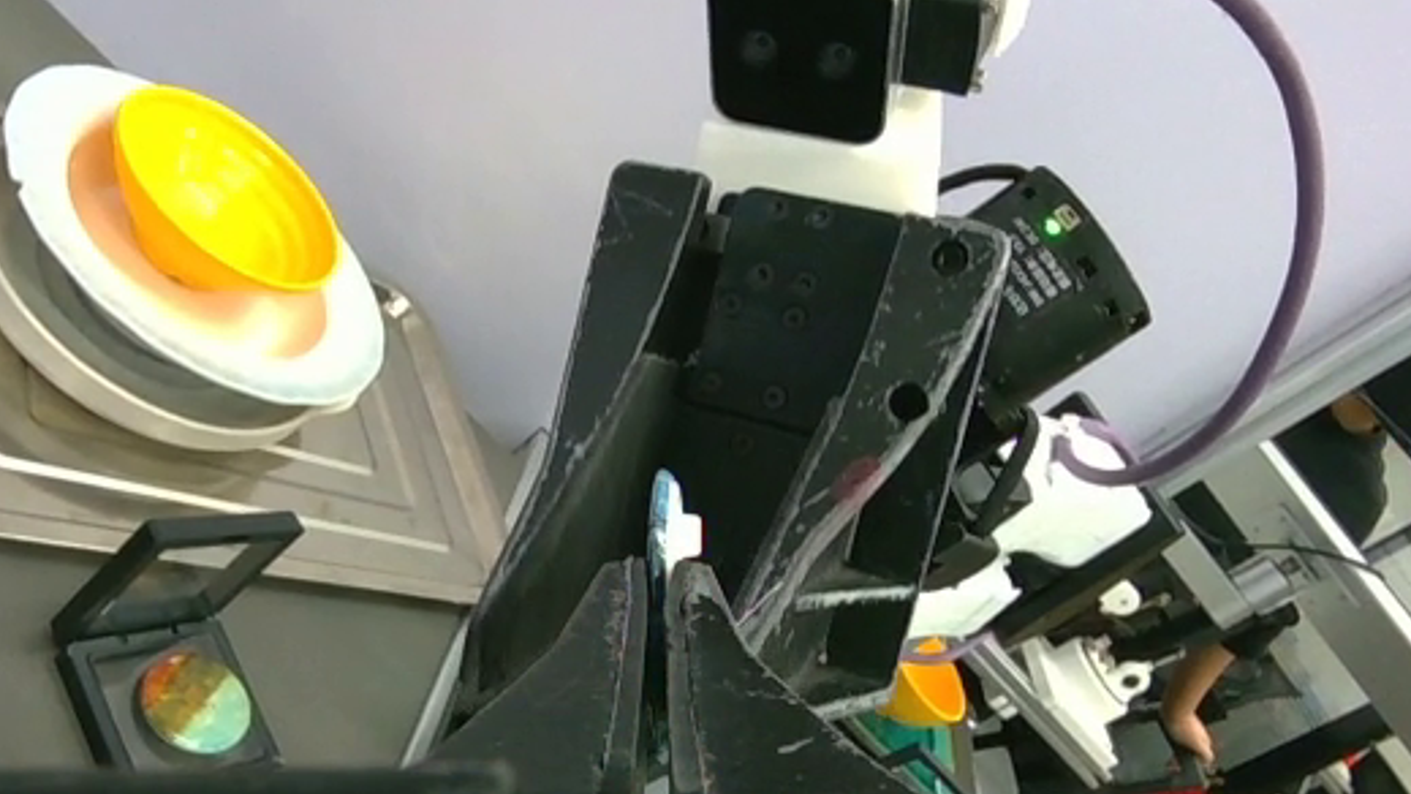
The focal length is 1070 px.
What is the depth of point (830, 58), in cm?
22.9
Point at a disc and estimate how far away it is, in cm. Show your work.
Pixel: (191, 700)
Edge pixels: (142, 676), (249, 730)
Size in pixels = √((249 − 142)² + (730 − 676)²) = 120 px
True size ≈ 4.5 cm
Depth = focal length × true size / size in pixels = 1070 × 4.5 / 120 = 40.1 cm
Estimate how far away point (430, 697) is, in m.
0.534
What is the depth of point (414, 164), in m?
0.697
